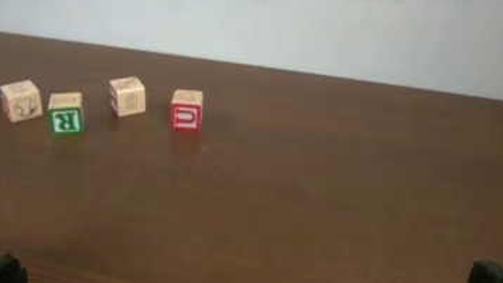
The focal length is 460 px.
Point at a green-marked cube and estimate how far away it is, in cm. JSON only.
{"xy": [67, 102], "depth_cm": 44.5}
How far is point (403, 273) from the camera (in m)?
0.329
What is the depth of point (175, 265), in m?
0.320
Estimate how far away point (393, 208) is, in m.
0.393
